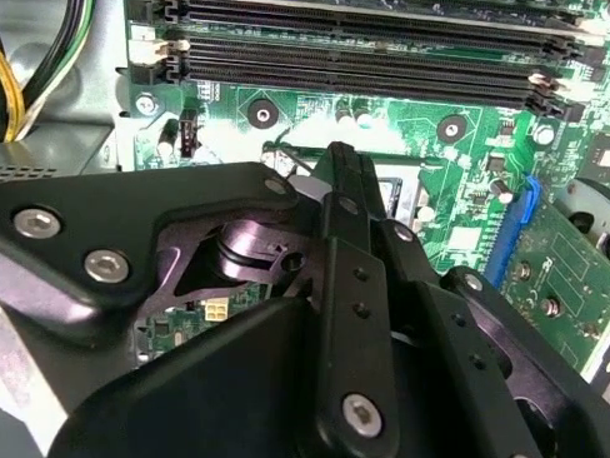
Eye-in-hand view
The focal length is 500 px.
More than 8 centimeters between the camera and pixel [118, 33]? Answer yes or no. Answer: yes
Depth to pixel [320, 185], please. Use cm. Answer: 13.5 centimeters
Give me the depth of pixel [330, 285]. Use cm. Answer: 8.7 centimeters
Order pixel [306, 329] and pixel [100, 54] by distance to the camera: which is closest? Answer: pixel [306, 329]
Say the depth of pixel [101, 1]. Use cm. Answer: 16.9 centimeters
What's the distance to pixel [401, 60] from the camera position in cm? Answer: 17.6 centimeters
